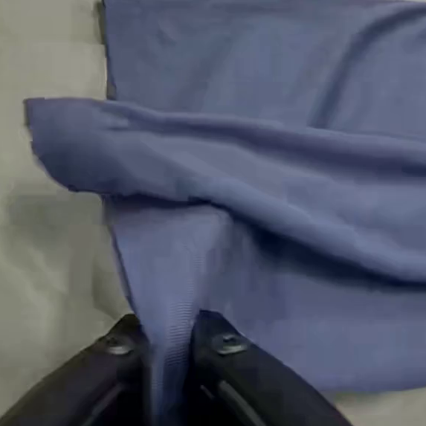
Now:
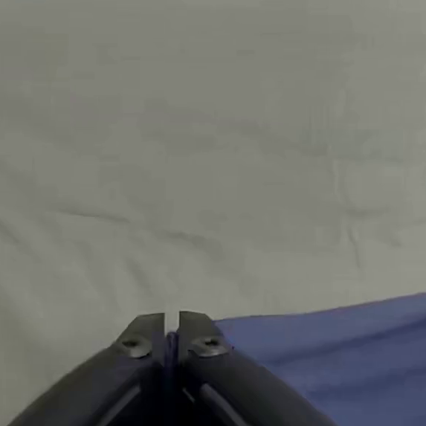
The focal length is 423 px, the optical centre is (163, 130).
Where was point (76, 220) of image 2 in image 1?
[82, 49]
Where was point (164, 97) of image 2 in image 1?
out of view
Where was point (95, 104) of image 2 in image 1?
out of view
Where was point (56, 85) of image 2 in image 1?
out of view
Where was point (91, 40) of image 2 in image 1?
out of view
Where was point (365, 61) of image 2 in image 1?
out of view
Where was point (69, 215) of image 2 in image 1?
[76, 46]
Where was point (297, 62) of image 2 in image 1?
out of view
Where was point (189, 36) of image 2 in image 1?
out of view
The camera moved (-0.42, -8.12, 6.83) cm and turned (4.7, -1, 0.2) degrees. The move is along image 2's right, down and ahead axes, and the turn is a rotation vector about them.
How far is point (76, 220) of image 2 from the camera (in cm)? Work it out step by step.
Match in image 1: (82, 49)
Lens distortion: small
Without the rotation = (82, 49) rotated by (-4.7, 1, -0.2) degrees = (90, 85)
Parallax in y = 85 − 220 = -135 px
Pixels from centre = 85 − 130 = -45 px
Depth = (focal length × move down − pixels from centre × move ahead) ÷ parallax = (423 × (-8.12) − (-45) × 6.83) ÷ (-135) = (-3434.76 − (-307.35)) ÷ (-135) = -3127.41 ÷ (-135) = 23.2 cm
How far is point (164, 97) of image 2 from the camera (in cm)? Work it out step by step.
Match in image 1: out of view, so can't triangulate
Depth by eye ≈ 30.1 cm
